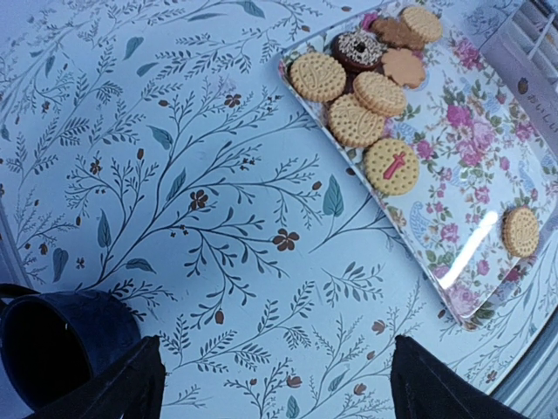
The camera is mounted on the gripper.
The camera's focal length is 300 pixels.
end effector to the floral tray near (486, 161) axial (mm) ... 169
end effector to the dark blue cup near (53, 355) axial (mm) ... 34
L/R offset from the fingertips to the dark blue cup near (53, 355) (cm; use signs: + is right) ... -17
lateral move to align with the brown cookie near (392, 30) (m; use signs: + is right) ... 0.11
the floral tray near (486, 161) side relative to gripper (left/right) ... right
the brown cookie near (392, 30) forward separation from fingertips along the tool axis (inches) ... 9
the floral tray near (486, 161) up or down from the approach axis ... up
